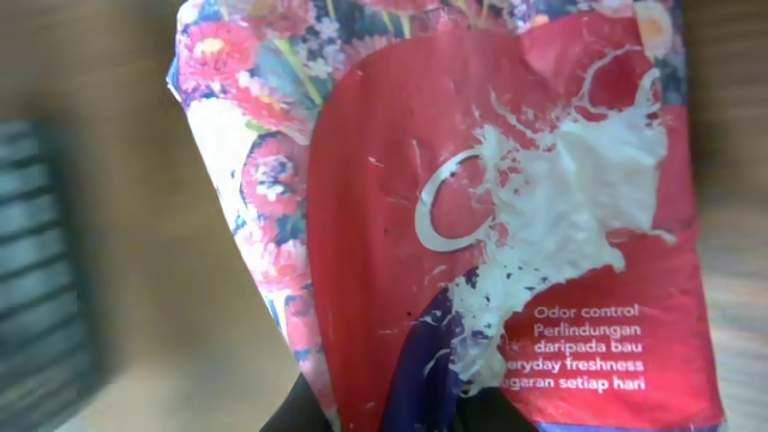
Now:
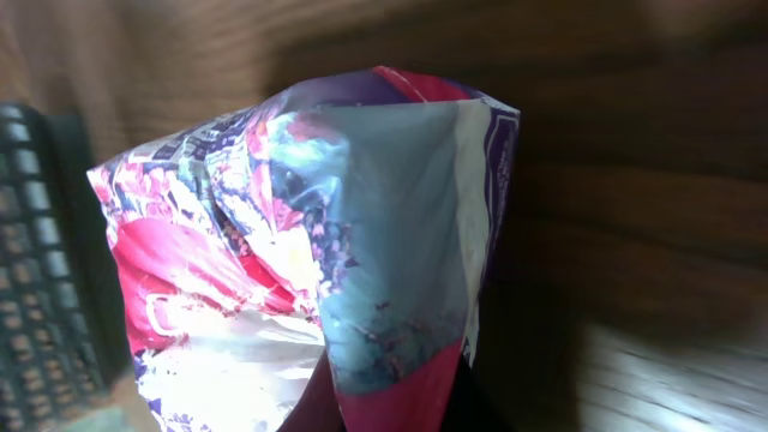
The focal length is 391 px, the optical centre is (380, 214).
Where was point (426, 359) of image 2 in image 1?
on the gripper
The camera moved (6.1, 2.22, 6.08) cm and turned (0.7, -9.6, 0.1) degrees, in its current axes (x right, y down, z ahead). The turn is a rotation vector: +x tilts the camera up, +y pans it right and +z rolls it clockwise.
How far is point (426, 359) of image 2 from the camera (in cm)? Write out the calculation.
Match in image 1: it moves with the camera, so can't triangulate
Depth ~ 6.2 cm
